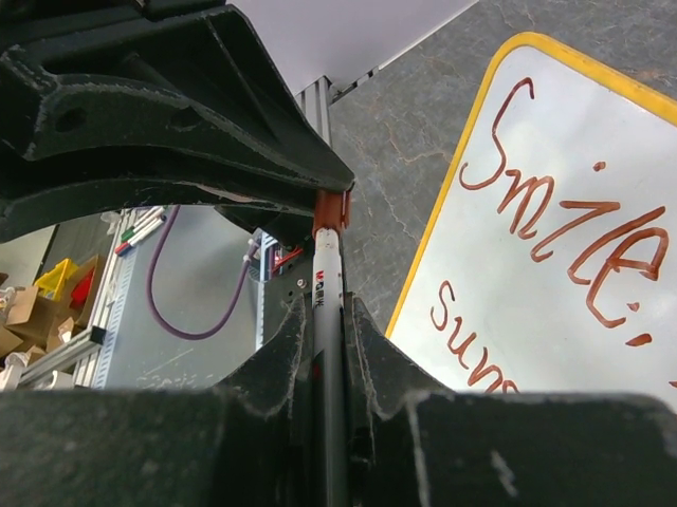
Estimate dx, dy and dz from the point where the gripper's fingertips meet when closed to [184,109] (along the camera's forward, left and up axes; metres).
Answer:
(-0.023, 0.041, 0.057)

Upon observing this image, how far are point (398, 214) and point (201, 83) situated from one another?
1.202 feet

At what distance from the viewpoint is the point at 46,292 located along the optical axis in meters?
2.75

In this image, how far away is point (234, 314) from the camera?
59.9cm

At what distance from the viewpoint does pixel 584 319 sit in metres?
0.19

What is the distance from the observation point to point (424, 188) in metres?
0.50

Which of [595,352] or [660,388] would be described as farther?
[595,352]

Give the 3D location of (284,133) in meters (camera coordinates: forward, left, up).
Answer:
(0.172, 0.021, 0.045)

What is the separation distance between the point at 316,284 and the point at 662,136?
0.13m

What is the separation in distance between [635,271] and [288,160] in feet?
0.44

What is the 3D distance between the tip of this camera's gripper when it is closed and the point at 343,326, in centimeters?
3.9

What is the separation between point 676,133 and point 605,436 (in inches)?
6.43

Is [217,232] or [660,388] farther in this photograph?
[217,232]

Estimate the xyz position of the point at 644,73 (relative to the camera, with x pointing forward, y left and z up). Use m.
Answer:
(0.397, -0.267, 0.157)

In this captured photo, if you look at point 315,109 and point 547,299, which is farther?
point 315,109

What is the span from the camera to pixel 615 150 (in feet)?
0.57

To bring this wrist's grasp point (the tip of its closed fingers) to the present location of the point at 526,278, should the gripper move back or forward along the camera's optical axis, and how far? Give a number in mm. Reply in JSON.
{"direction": "forward", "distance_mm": 74}

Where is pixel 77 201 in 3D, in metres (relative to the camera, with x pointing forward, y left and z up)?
(0.132, 0.076, 0.015)

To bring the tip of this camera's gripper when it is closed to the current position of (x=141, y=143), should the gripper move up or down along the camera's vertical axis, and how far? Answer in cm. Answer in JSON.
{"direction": "up", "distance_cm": 4.8}

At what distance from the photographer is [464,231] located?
0.27 meters

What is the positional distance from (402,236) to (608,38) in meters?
0.27

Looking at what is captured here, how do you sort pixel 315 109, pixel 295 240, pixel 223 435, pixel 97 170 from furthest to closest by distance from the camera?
1. pixel 315 109
2. pixel 295 240
3. pixel 97 170
4. pixel 223 435

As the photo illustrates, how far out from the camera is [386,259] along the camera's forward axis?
1.581 ft

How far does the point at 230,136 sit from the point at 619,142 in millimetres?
144

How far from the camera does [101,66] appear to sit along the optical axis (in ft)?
0.36

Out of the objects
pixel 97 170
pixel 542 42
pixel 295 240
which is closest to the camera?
pixel 97 170

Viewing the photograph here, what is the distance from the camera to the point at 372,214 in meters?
0.53
